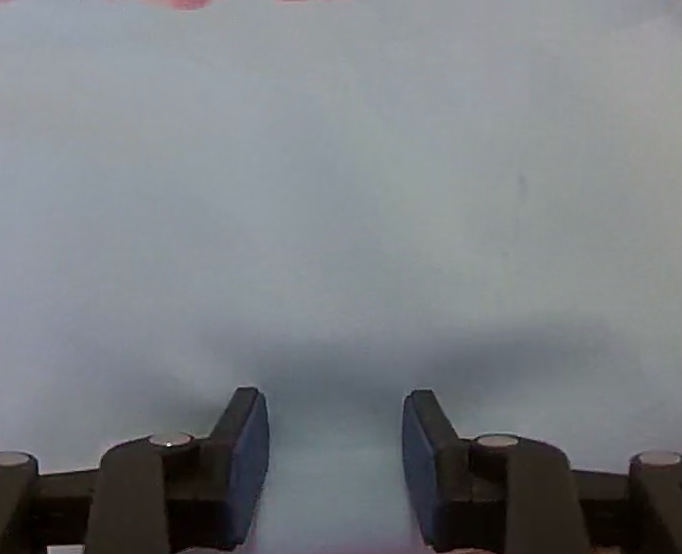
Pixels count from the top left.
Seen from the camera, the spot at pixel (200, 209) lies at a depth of 190 mm.
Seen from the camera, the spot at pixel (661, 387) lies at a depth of 163 mm.
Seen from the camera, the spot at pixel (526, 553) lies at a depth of 75 mm.
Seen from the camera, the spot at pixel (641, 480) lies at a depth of 89 mm.
